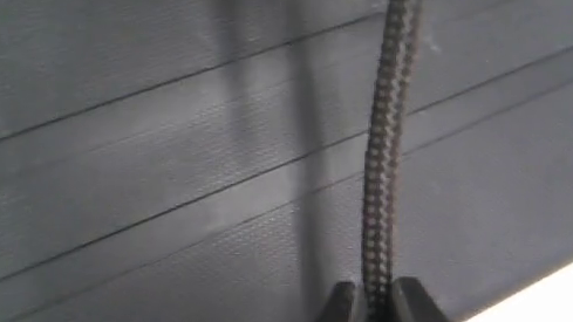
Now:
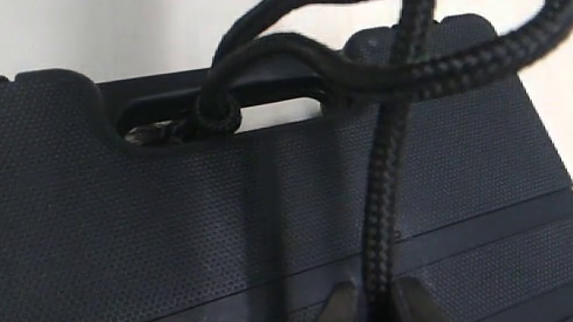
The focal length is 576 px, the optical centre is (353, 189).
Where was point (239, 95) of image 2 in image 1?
out of view
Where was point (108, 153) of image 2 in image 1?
out of view
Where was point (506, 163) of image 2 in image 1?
out of view
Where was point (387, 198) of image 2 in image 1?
moved
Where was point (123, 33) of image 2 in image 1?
out of view
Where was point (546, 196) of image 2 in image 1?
out of view
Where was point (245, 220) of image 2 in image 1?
out of view
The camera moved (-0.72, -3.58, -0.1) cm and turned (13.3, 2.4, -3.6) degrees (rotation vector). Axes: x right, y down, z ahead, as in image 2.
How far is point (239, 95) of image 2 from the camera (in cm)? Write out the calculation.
Match in image 1: out of view, so can't triangulate
Depth by eye ~ 23.1 cm
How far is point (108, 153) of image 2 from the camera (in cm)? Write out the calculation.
Match in image 1: out of view, so can't triangulate
Depth by eye ~ 20.1 cm
